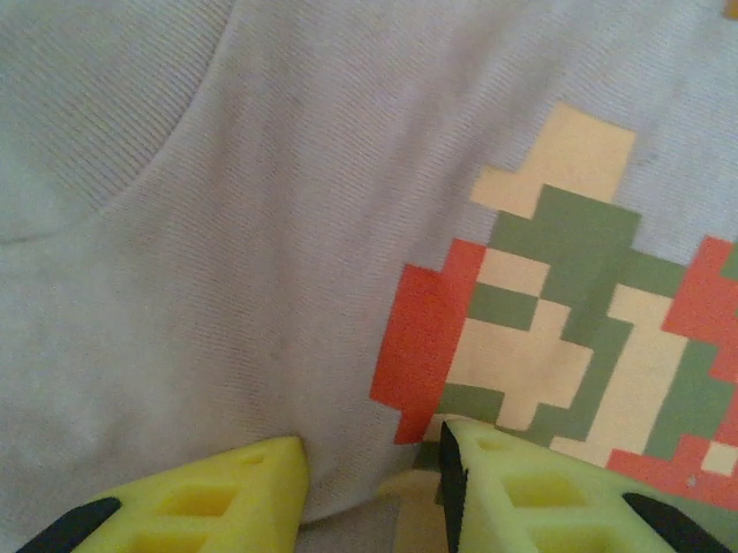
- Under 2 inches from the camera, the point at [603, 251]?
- no
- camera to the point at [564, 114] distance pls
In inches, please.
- 3.2 inches
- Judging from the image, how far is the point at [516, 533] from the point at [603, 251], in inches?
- 2.3 inches
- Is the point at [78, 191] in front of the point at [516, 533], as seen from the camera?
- no
